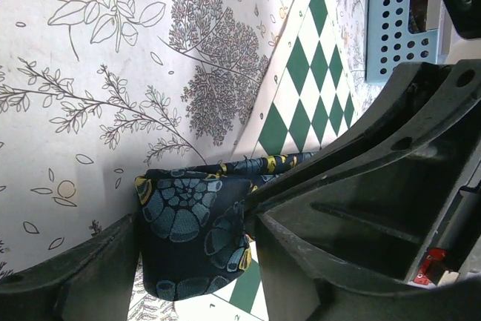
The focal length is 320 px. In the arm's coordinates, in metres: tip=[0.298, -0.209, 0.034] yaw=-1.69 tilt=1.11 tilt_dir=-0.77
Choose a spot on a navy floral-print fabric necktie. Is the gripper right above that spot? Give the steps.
Navy floral-print fabric necktie: at (192, 239)
Where the gripper would land: (194, 221)
Gap right in the picture ≈ -0.016 m
Gap up in the picture ≈ -0.003 m
Picture right, in the arm's axes = (cos(yaw), sin(yaw)) = (cos(-1.69), sin(-1.69)) = (-0.119, -0.993)
Picture up, in the arm's axes = (-sin(yaw), cos(yaw)) = (0.993, -0.119)
Move = gap right * picture right + gap up * picture up = -0.016 * (-0.119, -0.993) + (-0.003) * (0.993, -0.119) = (-0.001, 0.016) m
New position = tip + move = (0.298, -0.209) + (-0.001, 0.016) = (0.297, -0.193) m
Length of the move = sqrt((-0.001)^2 + 0.016^2) = 0.016 m
Lined up (within 0.02 m)? 0.016 < 0.02, so yes
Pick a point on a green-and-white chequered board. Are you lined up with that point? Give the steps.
Green-and-white chequered board: at (303, 113)
Where the gripper would land: (194, 221)
Gap right in the picture ≈ 0.180 m
Gap up in the picture ≈ 0.071 m
Picture right, in the arm's axes = (cos(yaw), sin(yaw)) = (cos(-1.69), sin(-1.69)) = (-0.119, -0.993)
Picture up, in the arm's axes = (-sin(yaw), cos(yaw)) = (0.993, -0.119)
Move = gap right * picture right + gap up * picture up = 0.180 * (-0.119, -0.993) + 0.071 * (0.993, -0.119) = (0.049, -0.187) m
New position = tip + move = (0.298, -0.209) + (0.049, -0.187) = (0.347, -0.396) m
Length of the move = sqrt(0.049^2 + (-0.187)^2) = 0.193 m
Lined up (within 0.02 m)? 0.193 >= 0.02, so no
